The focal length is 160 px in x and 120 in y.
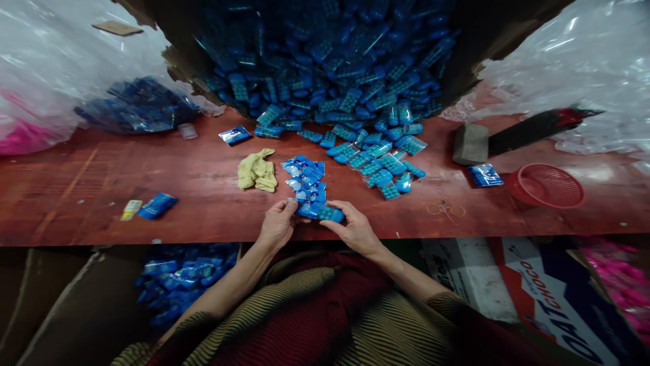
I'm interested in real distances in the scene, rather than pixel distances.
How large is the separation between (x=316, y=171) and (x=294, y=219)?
0.163 metres

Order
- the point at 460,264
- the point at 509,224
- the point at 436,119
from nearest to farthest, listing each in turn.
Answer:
1. the point at 509,224
2. the point at 436,119
3. the point at 460,264

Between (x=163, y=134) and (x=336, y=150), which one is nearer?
(x=336, y=150)

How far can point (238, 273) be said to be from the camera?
9.66 inches

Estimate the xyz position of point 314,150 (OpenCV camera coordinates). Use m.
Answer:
(-0.016, -0.115, 0.425)

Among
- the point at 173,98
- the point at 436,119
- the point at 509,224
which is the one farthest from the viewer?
the point at 436,119

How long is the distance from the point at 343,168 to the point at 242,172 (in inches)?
9.61

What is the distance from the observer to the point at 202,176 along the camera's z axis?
15.77 inches

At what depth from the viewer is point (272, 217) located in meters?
0.283

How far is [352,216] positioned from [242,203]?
25.7cm

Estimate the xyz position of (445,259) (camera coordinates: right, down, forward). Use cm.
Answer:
(63.2, 50.5, 80.5)

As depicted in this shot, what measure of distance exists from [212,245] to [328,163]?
498 mm

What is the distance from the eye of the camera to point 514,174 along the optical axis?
40.3 cm

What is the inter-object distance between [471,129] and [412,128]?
0.500 ft

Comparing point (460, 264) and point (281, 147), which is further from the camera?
point (460, 264)

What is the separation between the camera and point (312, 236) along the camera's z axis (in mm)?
344

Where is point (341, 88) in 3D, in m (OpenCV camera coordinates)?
(0.055, -0.333, 0.423)

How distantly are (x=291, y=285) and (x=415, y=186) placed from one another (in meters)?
0.375

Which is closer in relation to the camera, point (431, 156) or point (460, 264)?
point (431, 156)

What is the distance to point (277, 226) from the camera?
26.3cm

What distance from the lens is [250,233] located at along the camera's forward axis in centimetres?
34.6

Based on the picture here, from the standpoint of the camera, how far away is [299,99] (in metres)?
0.413

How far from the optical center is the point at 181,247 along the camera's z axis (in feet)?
1.649
